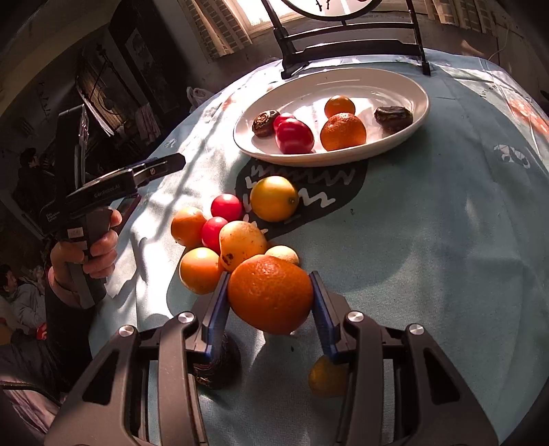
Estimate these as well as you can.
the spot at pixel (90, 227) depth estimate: 16 cm
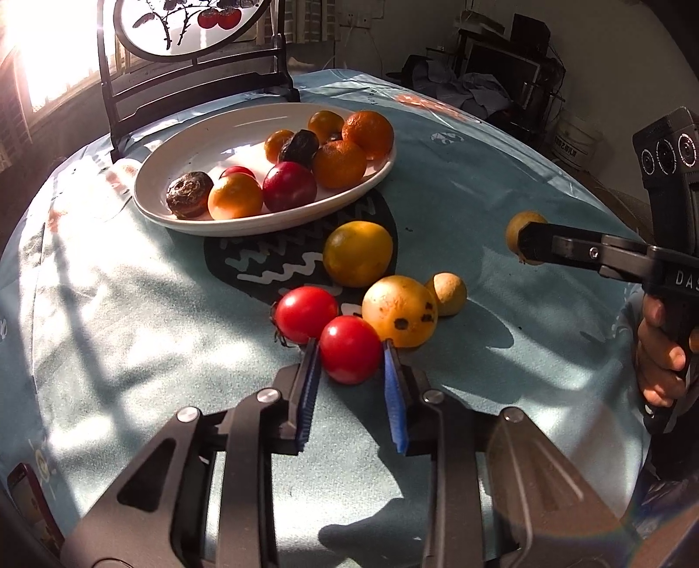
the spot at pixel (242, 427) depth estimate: 6 cm
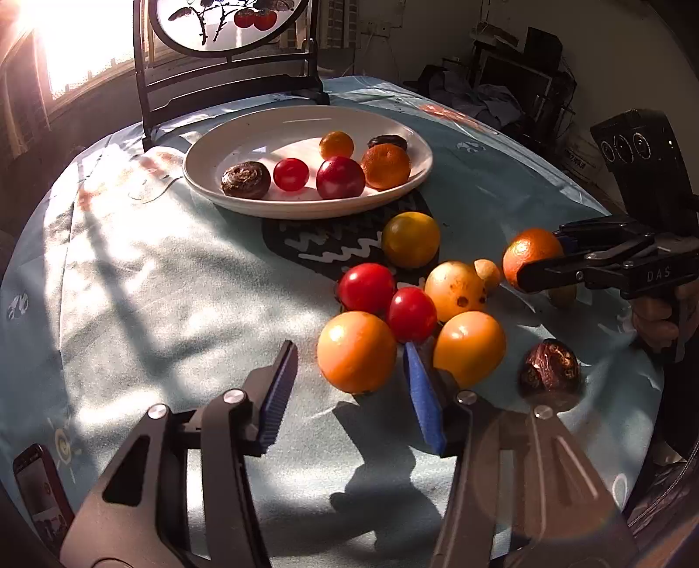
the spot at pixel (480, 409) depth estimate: 7 cm
